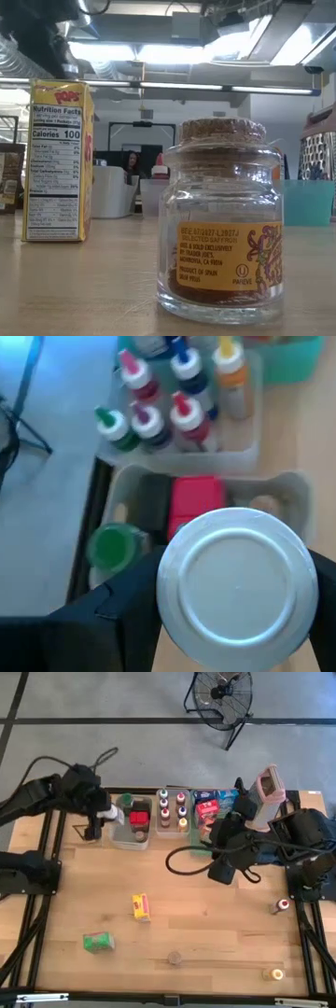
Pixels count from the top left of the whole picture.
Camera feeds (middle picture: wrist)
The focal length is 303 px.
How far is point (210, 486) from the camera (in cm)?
27.7
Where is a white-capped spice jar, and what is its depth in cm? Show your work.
Location: (237, 588)
Opposite edges: (157, 589), (318, 589)
Size in pixels = 318 - 157 = 161 px
True size ≈ 4.5 cm
Depth = focal length × true size / size in pixels = 303 × 4.5 / 161 = 8.5 cm
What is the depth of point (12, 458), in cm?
156.0
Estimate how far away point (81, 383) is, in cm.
169.3
